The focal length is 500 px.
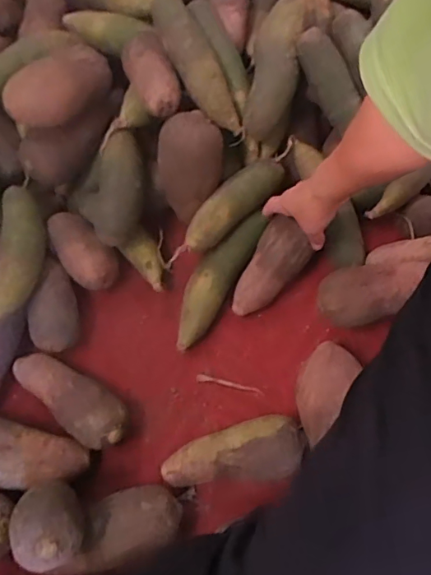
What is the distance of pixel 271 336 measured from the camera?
70.3 centimetres

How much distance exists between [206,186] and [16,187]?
266 mm

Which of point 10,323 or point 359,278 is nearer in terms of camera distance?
point 359,278

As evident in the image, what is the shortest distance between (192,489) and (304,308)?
11.33 inches

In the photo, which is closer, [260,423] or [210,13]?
[260,423]

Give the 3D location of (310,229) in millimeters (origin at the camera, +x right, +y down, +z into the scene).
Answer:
(115, -68, 590)

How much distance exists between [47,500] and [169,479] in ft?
0.45

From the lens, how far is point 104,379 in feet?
2.35

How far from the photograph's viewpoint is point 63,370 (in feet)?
2.27

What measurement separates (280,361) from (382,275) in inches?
7.33

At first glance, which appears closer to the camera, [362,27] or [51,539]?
[51,539]

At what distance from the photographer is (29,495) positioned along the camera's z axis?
21.24 inches

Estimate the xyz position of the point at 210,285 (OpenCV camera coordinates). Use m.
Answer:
(-0.005, -0.001, 0.695)

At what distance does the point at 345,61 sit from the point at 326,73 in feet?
0.13

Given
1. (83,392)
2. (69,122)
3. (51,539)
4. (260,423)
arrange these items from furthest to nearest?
(69,122)
(83,392)
(260,423)
(51,539)

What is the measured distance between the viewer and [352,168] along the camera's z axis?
1.560ft

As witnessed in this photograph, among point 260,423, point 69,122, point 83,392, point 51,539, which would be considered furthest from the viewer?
point 69,122

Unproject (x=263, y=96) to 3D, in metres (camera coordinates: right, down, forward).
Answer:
(0.066, -0.245, 0.660)

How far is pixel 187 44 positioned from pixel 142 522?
1.941ft

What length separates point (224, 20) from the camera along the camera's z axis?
774 millimetres

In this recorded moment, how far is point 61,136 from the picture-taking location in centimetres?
75.1

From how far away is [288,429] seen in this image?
1.895 feet

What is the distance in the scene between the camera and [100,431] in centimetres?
62.1
